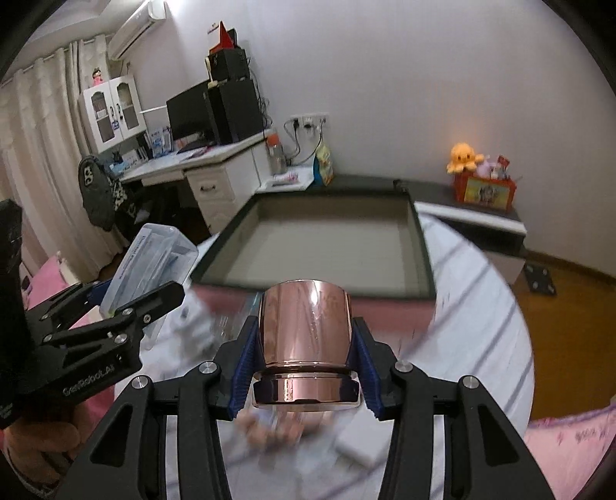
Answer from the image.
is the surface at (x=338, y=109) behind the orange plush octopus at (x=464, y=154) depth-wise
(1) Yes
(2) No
1
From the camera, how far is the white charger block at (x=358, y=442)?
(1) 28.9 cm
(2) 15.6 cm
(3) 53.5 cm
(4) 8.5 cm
2
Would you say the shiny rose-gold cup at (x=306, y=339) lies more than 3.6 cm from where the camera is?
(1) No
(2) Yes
2
